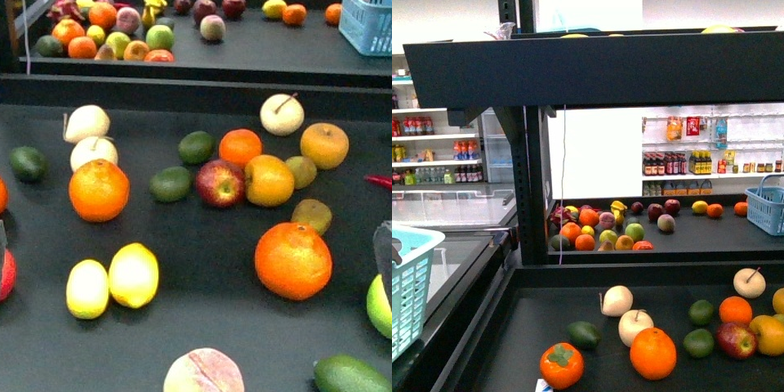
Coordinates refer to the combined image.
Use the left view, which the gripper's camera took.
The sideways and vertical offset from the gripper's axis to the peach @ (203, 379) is 1.8 inches to the right and 14.9 inches down.
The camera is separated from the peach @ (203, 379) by 18.1 inches.
